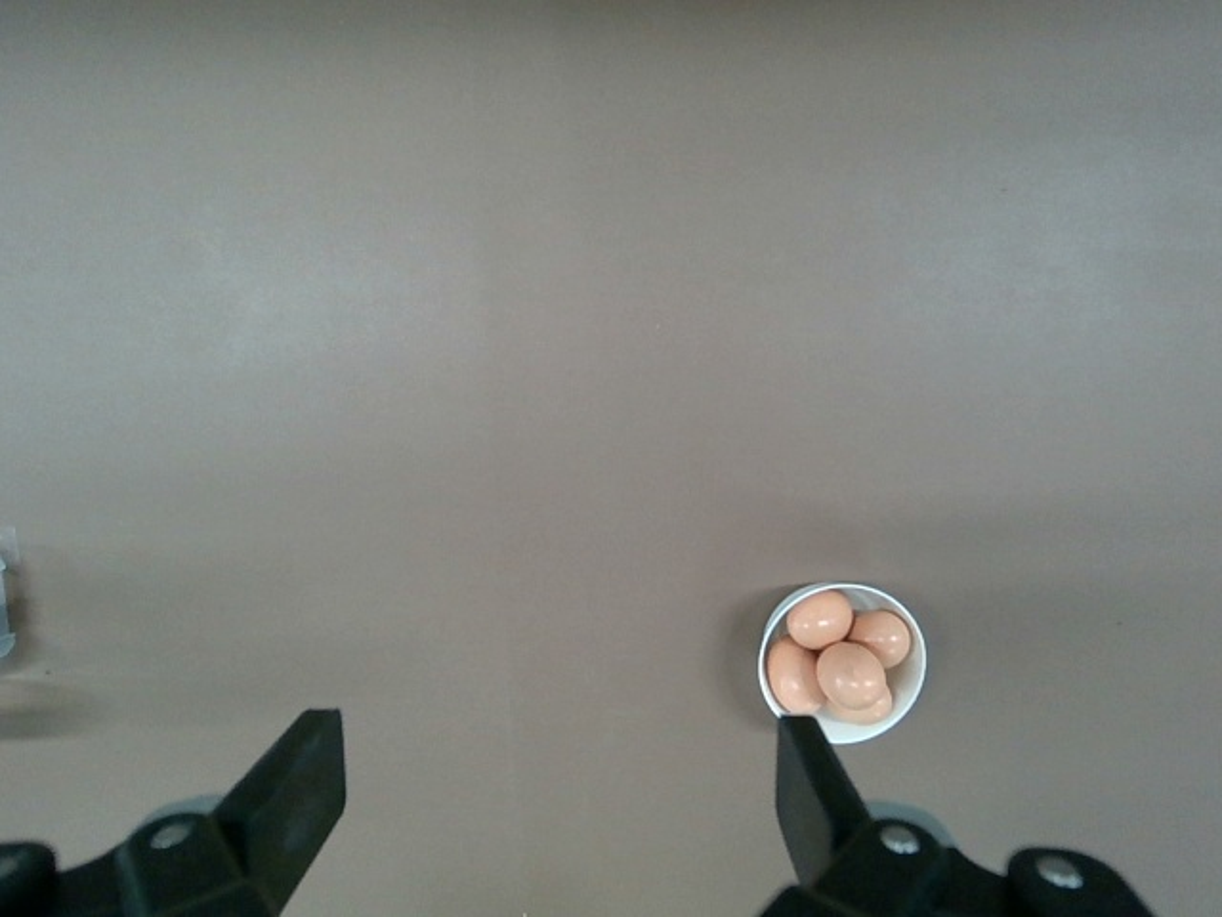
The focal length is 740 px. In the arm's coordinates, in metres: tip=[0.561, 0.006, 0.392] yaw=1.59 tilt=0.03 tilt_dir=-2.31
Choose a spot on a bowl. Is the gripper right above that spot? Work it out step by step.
Bowl: at (905, 679)
Going straight down, the gripper lands at: (609, 494)
Error right in the picture ≈ 0.209 m
Error up in the picture ≈ -0.128 m
Picture right, in the arm's axes = (cos(yaw), sin(yaw)) = (cos(1.59), sin(1.59)) = (-0.019, 1.000)
Picture up, in the arm's axes = (-sin(yaw), cos(yaw)) = (-1.000, -0.019)
Move = error right · picture right + error up · picture up = 0.209 · (-0.019, 1.000) + (-0.128) · (-1.000, -0.019) = (0.124, 0.211) m
Target = tip + move = (0.561, 0.006) + (0.124, 0.211) = (0.685, 0.217) m
Distance to move = √(0.124² + 0.211²) = 0.245 m
Lined up (within 0.02 m)? 0.245 ≥ 0.02, so no
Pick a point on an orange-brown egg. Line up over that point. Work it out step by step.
Orange-brown egg: at (850, 673)
Going straight down, the gripper lands at: (609, 494)
Error right in the picture ≈ 0.164 m
Error up in the picture ≈ -0.116 m
Picture right, in the arm's axes = (cos(yaw), sin(yaw)) = (cos(1.59), sin(1.59)) = (-0.019, 1.000)
Picture up, in the arm's axes = (-sin(yaw), cos(yaw)) = (-1.000, -0.019)
Move = error right · picture right + error up · picture up = 0.164 · (-0.019, 1.000) + (-0.116) · (-1.000, -0.019) = (0.113, 0.166) m
Target = tip + move = (0.561, 0.006) + (0.113, 0.166) = (0.674, 0.172) m
Distance to move = √(0.113² + 0.166²) = 0.201 m
Lined up already (within 0.02 m)? 0.201 ≥ 0.02, so no
